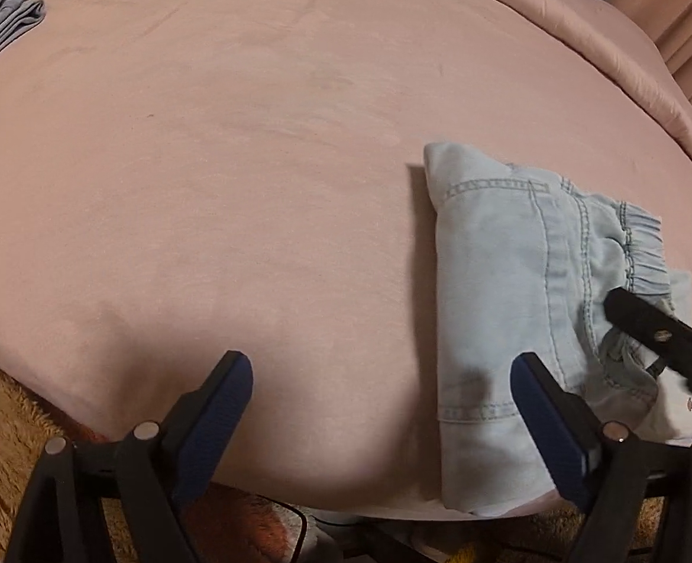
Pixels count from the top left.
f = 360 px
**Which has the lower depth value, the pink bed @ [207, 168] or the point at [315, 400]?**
point at [315, 400]

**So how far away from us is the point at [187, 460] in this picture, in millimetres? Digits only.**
70

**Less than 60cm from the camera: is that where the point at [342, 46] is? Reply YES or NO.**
YES

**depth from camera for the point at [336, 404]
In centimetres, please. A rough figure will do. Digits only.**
14

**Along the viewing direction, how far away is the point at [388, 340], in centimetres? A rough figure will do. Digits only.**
16

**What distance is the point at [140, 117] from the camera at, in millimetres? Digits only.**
165

